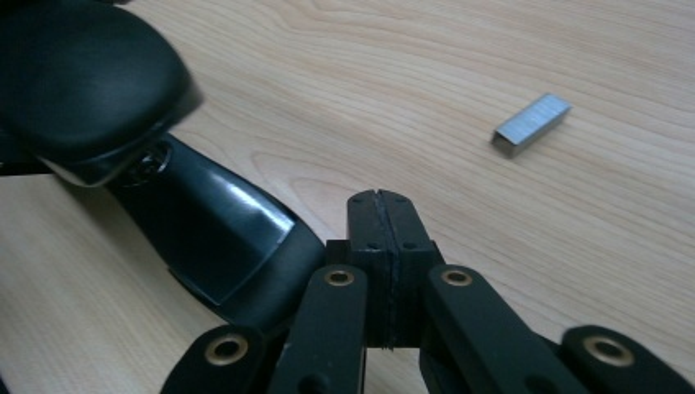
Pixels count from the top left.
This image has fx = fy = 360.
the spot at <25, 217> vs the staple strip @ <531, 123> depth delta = 1.0 in
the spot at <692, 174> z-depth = 5.7 in
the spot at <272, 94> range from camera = 8.1 in
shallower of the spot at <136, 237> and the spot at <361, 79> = the spot at <136, 237>
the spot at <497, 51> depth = 7.8 in
